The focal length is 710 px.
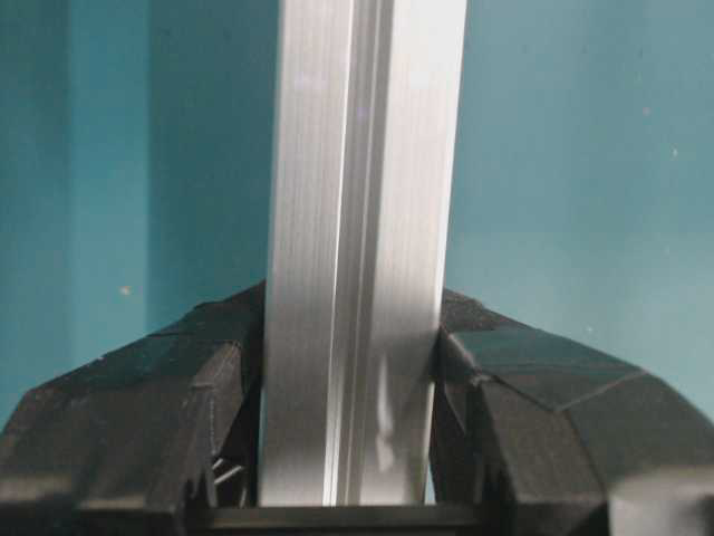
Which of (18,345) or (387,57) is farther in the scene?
(18,345)

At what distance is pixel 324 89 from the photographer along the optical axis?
0.366 feet

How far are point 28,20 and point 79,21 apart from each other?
16 mm

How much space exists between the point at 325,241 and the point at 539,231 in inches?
5.42

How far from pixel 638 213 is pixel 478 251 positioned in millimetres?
55

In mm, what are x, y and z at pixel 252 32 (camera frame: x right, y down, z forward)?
(-28, -71, 219)

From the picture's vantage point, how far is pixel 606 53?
0.741 ft

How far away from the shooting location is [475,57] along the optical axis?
0.225 metres

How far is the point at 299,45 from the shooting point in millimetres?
110

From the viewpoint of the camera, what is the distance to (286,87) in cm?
11.1

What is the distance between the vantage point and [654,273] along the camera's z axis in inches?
9.36

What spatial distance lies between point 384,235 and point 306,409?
32 millimetres

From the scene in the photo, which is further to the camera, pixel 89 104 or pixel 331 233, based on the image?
pixel 89 104

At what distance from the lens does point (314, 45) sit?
0.111 m

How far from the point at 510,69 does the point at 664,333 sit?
4.07 inches

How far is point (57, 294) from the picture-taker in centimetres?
23.2

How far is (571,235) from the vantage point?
0.235 meters

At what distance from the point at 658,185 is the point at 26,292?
0.210 meters

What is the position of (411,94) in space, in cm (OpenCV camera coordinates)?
(1.1, -2.7, 11.2)

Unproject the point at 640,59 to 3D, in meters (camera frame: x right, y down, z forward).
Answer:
(0.095, -0.065, 0.226)
